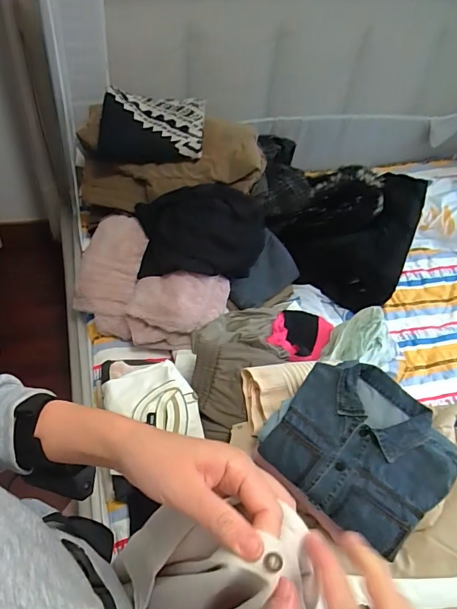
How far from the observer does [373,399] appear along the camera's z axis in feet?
2.714

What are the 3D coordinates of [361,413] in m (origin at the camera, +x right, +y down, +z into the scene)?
(0.239, 0.213, 0.794)

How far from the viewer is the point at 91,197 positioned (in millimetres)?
1345

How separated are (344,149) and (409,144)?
28.7 centimetres

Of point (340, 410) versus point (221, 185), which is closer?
point (340, 410)

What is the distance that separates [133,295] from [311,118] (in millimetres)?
1041

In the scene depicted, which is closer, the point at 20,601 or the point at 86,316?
the point at 20,601

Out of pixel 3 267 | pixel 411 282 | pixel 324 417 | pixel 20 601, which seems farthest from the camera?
pixel 3 267

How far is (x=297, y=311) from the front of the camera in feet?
4.368

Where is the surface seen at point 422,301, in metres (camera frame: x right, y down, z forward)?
(0.646, 0.015, 1.560)

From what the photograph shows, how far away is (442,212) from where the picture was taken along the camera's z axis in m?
1.740

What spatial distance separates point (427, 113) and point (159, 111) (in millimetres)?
1159

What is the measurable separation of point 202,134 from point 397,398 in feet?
2.925

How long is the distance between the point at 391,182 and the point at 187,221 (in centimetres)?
75.0

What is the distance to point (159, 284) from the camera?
1149mm

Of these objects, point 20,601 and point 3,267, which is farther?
point 3,267

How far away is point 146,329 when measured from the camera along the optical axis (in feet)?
3.765

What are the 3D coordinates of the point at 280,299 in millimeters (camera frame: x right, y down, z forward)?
(150, 5, 1383)

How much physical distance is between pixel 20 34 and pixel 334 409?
5.192ft

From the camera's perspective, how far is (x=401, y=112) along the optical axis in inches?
73.97

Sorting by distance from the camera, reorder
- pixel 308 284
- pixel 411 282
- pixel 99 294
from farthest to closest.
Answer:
pixel 411 282
pixel 308 284
pixel 99 294

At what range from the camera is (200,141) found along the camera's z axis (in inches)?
49.91

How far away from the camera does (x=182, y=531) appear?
0.298 meters
